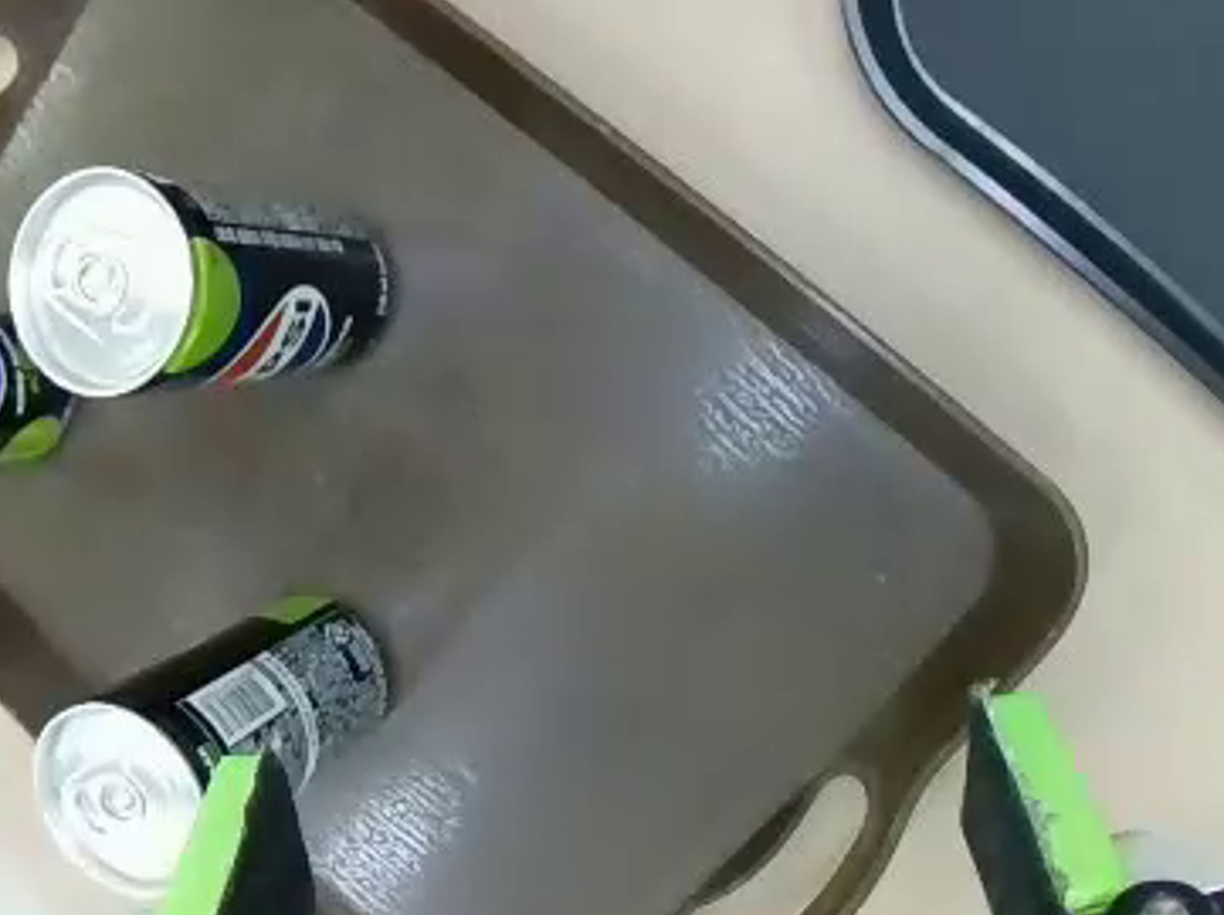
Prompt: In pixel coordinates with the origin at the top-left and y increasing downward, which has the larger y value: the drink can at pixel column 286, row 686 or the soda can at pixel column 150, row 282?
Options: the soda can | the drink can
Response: the drink can

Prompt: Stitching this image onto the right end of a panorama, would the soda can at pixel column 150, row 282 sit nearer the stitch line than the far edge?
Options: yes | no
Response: yes

